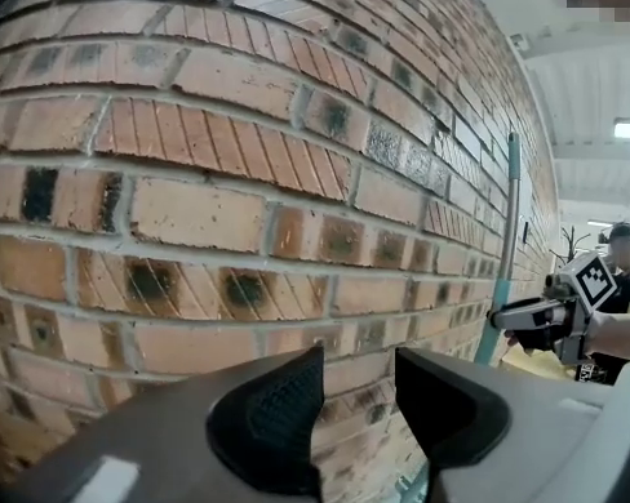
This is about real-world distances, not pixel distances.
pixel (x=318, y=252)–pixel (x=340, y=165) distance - 92 millimetres
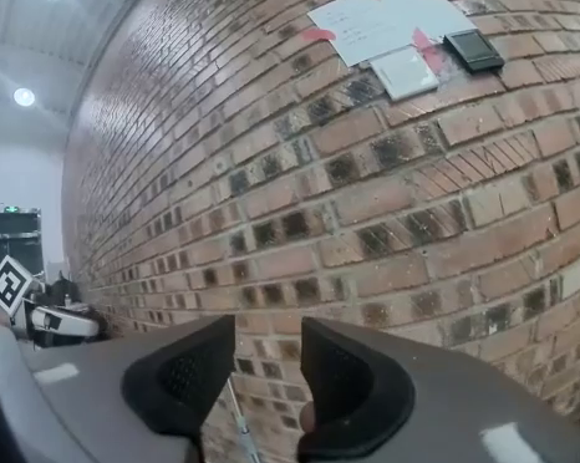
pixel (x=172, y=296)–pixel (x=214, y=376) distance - 562 millimetres
